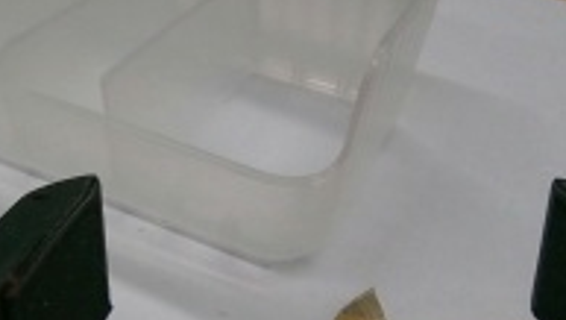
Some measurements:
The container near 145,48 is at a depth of 24.1 cm.
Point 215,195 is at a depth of 22.3 cm.
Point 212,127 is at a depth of 31.2 cm.
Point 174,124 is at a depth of 28.7 cm.
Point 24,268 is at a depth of 7.1 cm.
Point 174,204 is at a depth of 23.9 cm.
